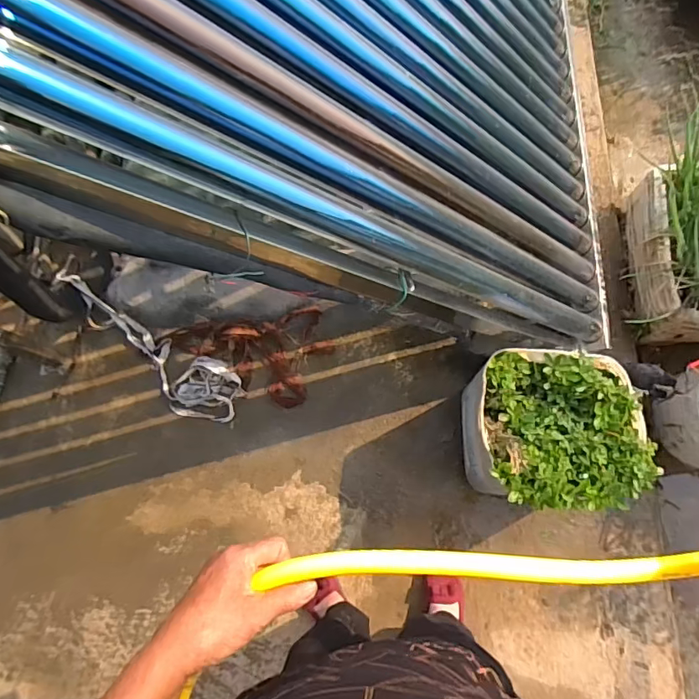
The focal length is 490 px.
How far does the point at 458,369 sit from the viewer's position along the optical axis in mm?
1278

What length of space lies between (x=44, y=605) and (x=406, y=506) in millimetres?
876

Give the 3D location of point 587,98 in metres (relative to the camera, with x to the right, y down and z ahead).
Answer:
(0.699, -0.738, 1.438)

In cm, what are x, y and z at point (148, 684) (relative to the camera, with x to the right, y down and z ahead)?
(-13.3, 22.2, 32.5)

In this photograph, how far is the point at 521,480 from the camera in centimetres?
89.9

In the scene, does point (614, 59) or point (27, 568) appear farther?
point (614, 59)

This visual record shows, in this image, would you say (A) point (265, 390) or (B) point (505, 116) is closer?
(B) point (505, 116)

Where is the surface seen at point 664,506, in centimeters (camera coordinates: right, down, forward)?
(82.8, 41.4, 128.5)

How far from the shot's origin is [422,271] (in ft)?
2.807

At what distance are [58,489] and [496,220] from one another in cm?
122.7

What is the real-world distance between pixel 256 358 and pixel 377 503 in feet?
1.618

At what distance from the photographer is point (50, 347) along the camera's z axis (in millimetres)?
1347

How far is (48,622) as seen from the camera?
1.134 m

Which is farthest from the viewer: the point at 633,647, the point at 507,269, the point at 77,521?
the point at 77,521

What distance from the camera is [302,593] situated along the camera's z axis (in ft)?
1.291

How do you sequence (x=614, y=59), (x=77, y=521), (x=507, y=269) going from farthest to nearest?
1. (x=614, y=59)
2. (x=77, y=521)
3. (x=507, y=269)

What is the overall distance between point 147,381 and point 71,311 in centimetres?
29.2

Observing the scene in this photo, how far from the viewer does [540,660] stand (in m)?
1.091

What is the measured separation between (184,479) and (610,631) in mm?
1060

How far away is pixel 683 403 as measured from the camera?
116.7 cm

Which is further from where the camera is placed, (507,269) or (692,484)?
(692,484)

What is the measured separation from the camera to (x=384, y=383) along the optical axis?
127.5cm

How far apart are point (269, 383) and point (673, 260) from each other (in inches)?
40.71
